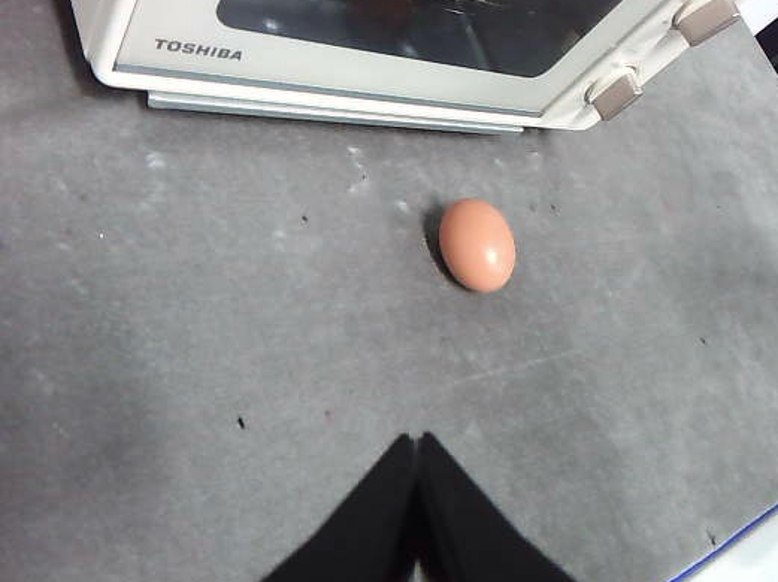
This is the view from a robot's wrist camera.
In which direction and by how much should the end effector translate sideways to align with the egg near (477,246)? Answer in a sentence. I need to move sideways to line up with the egg near (477,246), and the move is 3.4 centimeters right.
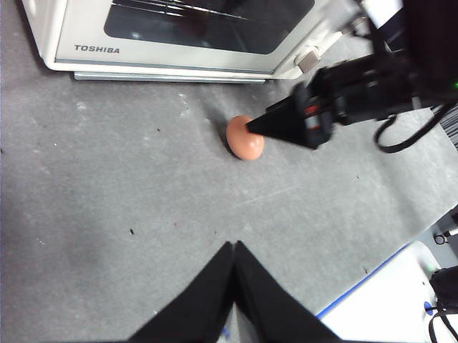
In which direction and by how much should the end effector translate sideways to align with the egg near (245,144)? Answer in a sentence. I need to move sideways to line up with the egg near (245,144), and the move is 1.3 centimeters right.
